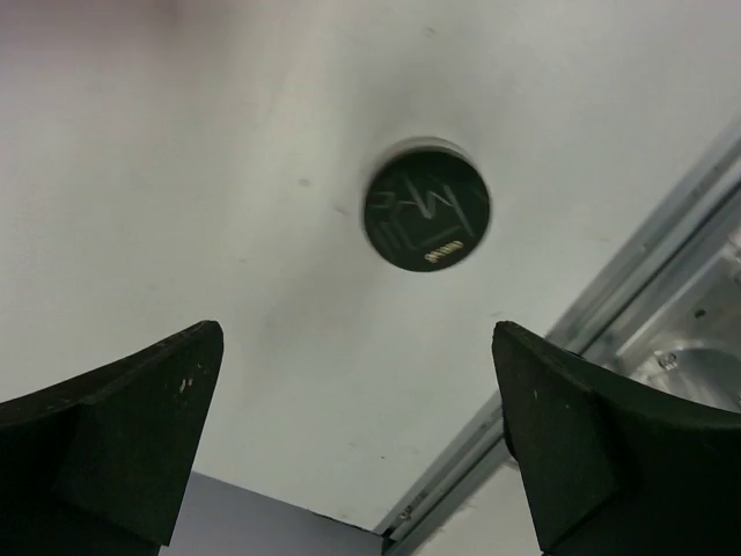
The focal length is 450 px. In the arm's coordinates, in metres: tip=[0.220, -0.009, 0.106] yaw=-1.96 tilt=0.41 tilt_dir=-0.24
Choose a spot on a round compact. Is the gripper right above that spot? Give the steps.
Round compact: pixel (426, 221)
Spot straight below the gripper: (373, 238)
Gap right in the image ~ 0.026 m
Gap up in the image ~ 0.010 m
Image right, in the arm's axes = (cos(yaw), sin(yaw)) = (cos(-1.96), sin(-1.96)) = (-0.379, -0.925)
Image up, in the arm's axes = (-sin(yaw), cos(yaw)) = (0.925, -0.379)
Move = gap right * image right + gap up * image up = 0.026 * (-0.379, -0.925) + 0.010 * (0.925, -0.379) = (-0.001, -0.028) m
Target = tip + move = (0.220, -0.009) + (-0.001, -0.028) = (0.219, -0.037) m
Distance to move = sqrt((-0.001)**2 + (-0.028)**2) = 0.028 m
Lined up (within 0.02 m)? 0.028 >= 0.02, so no
